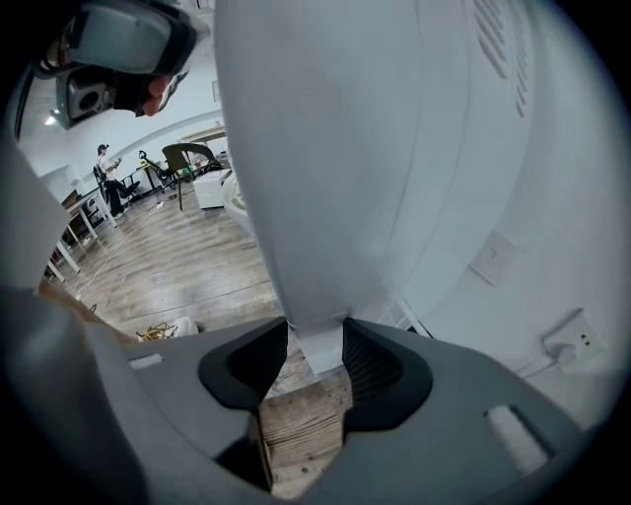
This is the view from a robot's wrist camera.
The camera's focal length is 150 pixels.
Between the surface at 214,265 and the surface at 236,296, the distance is 0.243 m.
The surface at 231,265 appears at a camera distance of 0.633 m.
The surface at 236,296 lies at roughly 0.509 m from the camera.
The depth at the surface at 202,269 is 0.612 m.
Along the camera's viewing axis, the surface at 252,266 is 0.626 m out.
Between the surface at 237,302 and the surface at 214,265, the one lying at greater depth is the surface at 214,265.
